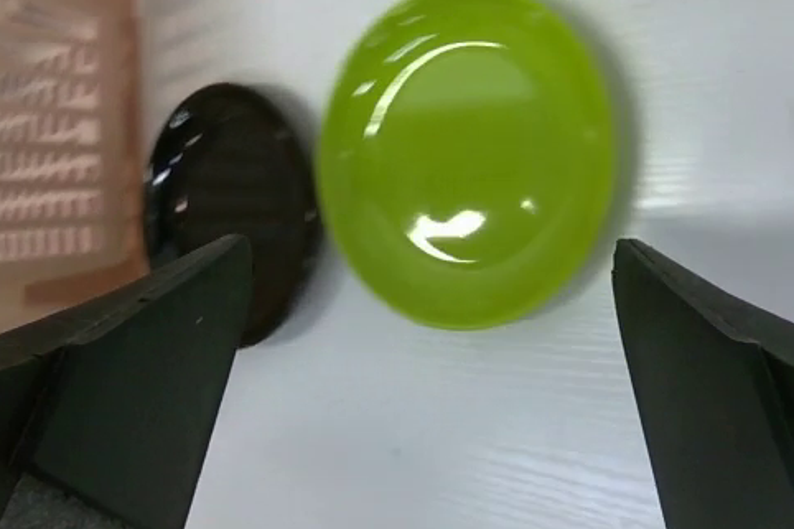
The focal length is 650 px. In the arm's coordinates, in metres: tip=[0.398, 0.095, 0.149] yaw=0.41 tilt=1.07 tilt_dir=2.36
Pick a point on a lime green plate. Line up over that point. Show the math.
Lime green plate: pixel (467, 165)
Where the gripper would land: (624, 239)
Error right in the picture ≈ -0.069 m
Error up in the picture ≈ 0.031 m
Picture right, in the arm's axes = (cos(yaw), sin(yaw)) = (cos(0.41), sin(0.41)) = (0.917, 0.399)
Picture up, in the arm's axes = (-sin(yaw), cos(yaw)) = (-0.399, 0.917)
Move = error right * picture right + error up * picture up = -0.069 * (0.917, 0.399) + 0.031 * (-0.399, 0.917) = (-0.076, 0.001) m
New position = tip + move = (0.398, 0.095) + (-0.076, 0.001) = (0.322, 0.096) m
Length of the move = sqrt((-0.076)^2 + 0.001^2) = 0.076 m
Lined up to begin with (within 0.02 m)? 0.076 >= 0.02, so no
